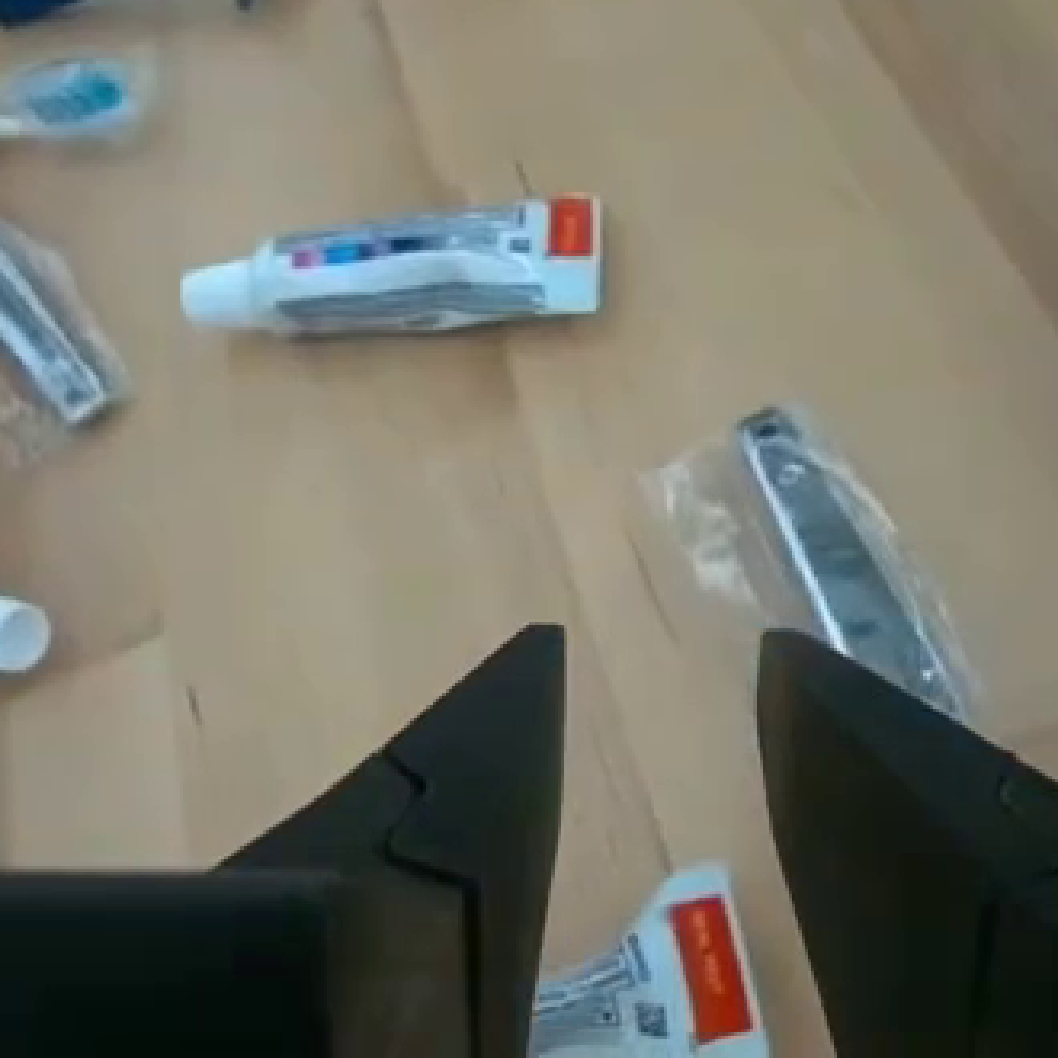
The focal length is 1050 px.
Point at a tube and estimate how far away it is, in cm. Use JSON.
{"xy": [405, 264], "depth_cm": 23.5}
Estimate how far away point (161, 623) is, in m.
0.232
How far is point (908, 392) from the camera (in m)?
0.212
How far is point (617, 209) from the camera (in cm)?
25.2
